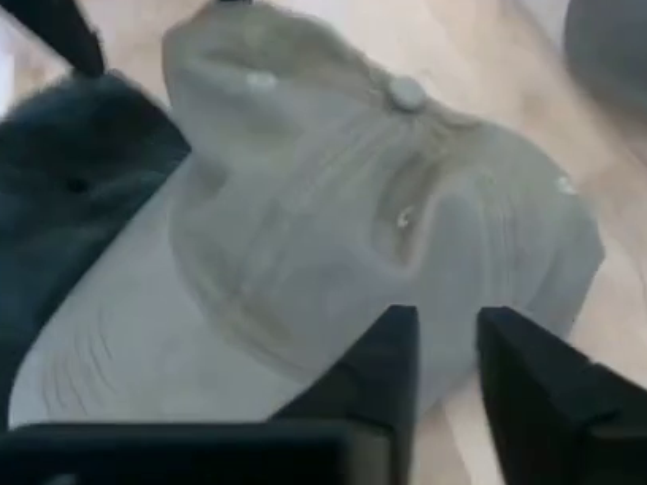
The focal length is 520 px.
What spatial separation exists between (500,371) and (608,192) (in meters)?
0.213

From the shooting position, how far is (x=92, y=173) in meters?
0.280

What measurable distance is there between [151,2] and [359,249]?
0.351 metres

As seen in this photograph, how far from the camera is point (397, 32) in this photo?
1.159ft

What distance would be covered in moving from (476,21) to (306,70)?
0.702 feet

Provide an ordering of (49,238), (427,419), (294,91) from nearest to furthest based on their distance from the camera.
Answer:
(294,91) < (427,419) < (49,238)

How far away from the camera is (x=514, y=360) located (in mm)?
78

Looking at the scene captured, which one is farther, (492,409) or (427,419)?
(427,419)

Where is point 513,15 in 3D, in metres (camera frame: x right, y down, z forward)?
(0.133, -0.160, 0.342)

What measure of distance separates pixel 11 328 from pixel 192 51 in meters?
0.151

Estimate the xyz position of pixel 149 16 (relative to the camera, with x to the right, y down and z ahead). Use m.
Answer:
(-0.132, -0.175, 0.415)

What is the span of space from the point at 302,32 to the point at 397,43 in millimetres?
177

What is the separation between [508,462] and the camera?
8.3 cm

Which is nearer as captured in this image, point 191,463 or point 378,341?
point 191,463

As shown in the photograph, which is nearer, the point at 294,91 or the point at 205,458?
the point at 205,458

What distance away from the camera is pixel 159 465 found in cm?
3.8

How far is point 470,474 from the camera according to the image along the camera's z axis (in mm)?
201

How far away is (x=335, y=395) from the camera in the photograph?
0.066m

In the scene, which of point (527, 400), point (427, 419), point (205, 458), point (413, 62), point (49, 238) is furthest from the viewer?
point (413, 62)

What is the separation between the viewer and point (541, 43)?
1.054 feet

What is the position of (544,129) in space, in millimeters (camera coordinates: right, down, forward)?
(129, -66, 284)

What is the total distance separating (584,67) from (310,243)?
22.2 cm

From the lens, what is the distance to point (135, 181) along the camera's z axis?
0.276 metres
